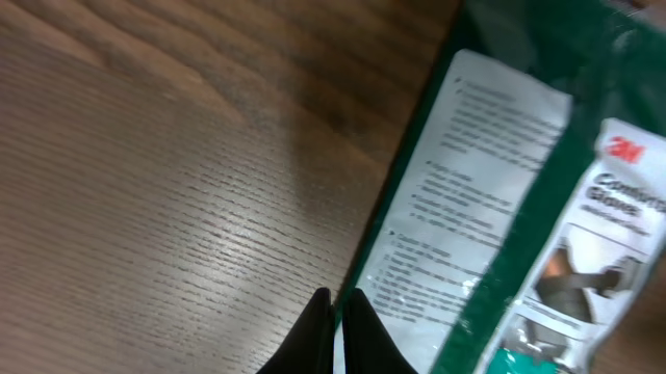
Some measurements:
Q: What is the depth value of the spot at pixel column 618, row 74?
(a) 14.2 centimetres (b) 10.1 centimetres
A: a
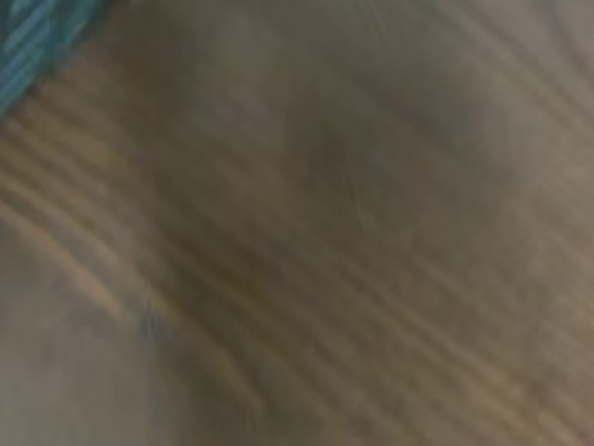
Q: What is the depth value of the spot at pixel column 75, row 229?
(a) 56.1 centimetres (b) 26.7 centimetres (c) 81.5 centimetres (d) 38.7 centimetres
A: d
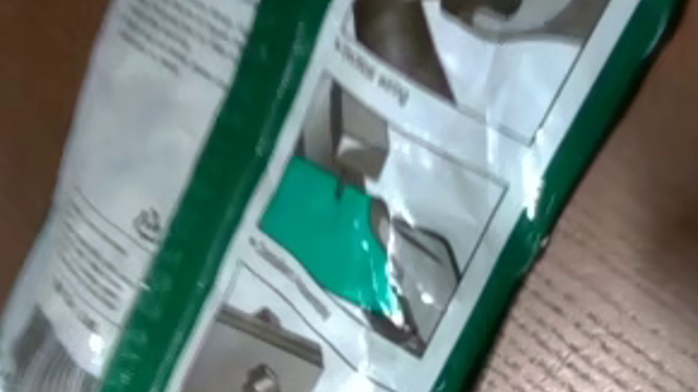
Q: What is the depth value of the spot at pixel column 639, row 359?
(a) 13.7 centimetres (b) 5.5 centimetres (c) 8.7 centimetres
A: a
